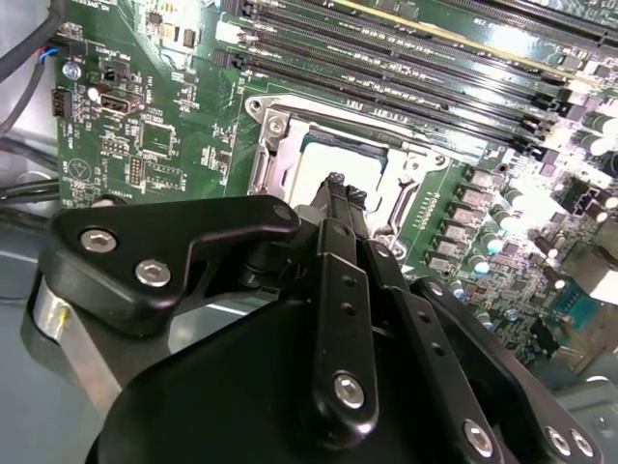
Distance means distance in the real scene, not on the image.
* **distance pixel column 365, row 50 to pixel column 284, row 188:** 0.074m
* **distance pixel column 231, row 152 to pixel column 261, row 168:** 0.018m
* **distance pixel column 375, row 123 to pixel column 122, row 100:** 0.116m
